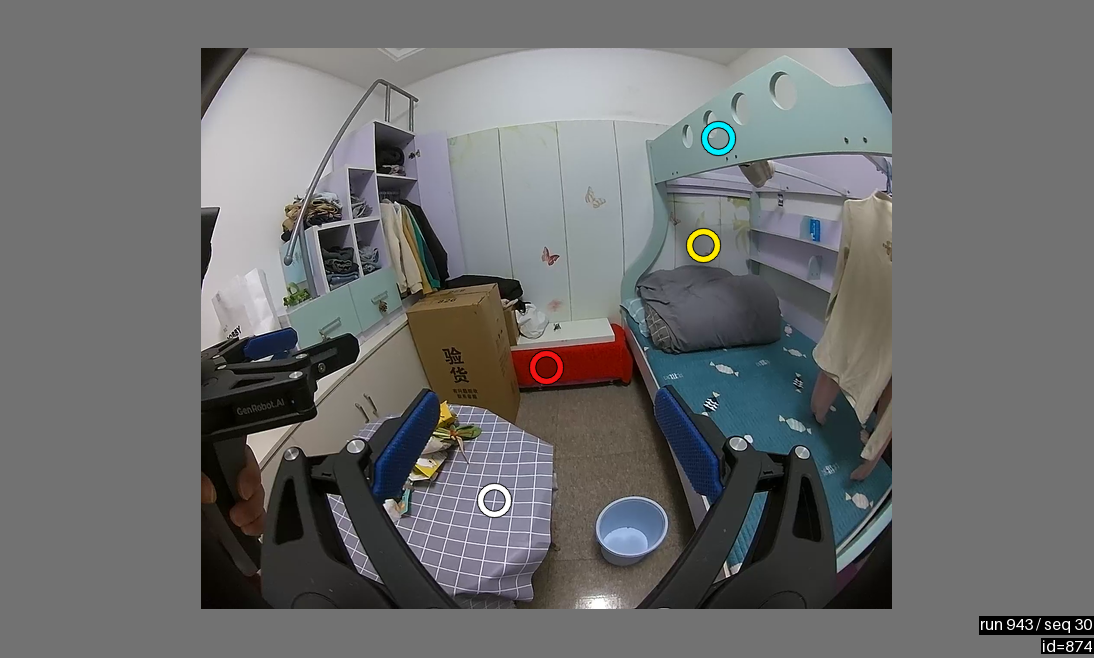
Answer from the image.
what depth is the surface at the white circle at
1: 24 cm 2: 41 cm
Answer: 2
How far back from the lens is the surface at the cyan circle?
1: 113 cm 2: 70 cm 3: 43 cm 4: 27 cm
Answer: 2
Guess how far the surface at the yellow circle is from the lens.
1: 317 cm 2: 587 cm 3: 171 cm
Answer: 3
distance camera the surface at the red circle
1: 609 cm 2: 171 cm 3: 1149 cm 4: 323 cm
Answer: 2
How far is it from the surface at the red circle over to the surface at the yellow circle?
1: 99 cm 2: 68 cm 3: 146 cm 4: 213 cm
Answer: 3
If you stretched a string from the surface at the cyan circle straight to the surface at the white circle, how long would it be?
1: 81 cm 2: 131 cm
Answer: 2
